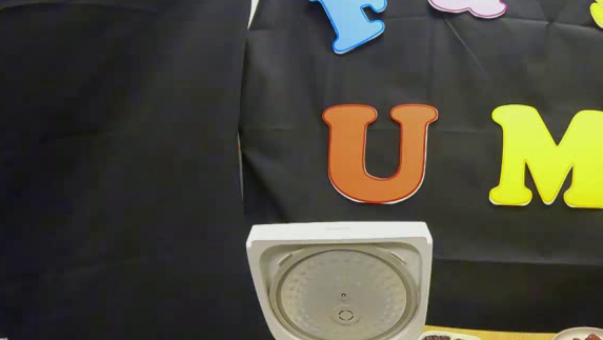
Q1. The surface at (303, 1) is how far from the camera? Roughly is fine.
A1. ~0.95 metres

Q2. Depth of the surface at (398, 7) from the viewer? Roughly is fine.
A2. ~0.82 metres

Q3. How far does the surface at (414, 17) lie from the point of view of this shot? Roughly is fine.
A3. ~0.80 metres

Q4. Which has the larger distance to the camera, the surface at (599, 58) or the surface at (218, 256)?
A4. The surface at (218, 256)

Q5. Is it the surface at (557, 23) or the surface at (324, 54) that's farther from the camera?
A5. The surface at (324, 54)

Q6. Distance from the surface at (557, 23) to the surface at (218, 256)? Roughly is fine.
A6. ~1.16 metres

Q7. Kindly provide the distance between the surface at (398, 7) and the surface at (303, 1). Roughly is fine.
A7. ~0.31 metres

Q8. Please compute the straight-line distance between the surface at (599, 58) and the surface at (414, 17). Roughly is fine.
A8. ~0.51 metres

